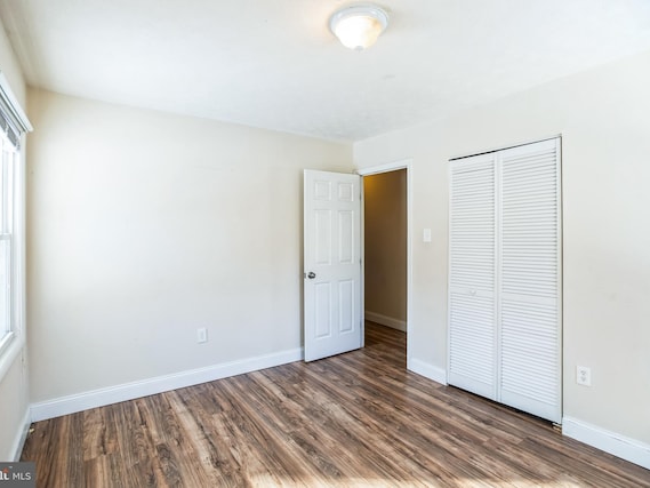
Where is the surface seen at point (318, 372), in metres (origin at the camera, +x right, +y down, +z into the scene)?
(-0.07, 1.26, 3.46)

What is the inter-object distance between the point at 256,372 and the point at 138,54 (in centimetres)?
279

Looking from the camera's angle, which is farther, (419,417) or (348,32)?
(419,417)

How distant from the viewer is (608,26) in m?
1.80

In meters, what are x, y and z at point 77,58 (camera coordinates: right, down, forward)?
(-1.48, -1.11, 2.09)

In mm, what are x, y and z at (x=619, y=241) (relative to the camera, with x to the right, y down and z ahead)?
(1785, -14, 2149)

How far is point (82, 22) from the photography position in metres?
1.73

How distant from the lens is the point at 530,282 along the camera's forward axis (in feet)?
8.48

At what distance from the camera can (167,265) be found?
3.01m

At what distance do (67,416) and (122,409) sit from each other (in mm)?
358

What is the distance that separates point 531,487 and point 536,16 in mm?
2379

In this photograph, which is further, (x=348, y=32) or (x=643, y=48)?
(x=643, y=48)

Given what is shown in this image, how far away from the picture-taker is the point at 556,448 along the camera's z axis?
2208mm

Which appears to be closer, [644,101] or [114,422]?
[644,101]

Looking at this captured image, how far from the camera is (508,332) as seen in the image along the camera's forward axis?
107 inches

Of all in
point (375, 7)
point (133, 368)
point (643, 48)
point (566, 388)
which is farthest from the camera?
point (133, 368)

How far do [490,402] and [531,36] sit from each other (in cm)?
256

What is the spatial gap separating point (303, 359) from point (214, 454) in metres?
1.71

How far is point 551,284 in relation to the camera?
8.11 feet

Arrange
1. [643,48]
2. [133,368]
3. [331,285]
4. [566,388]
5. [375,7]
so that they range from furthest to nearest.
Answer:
[331,285], [133,368], [566,388], [643,48], [375,7]

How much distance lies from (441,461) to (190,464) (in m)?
1.48

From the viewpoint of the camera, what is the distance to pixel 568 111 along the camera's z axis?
2.36 meters

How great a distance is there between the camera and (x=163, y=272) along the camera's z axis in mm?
2994
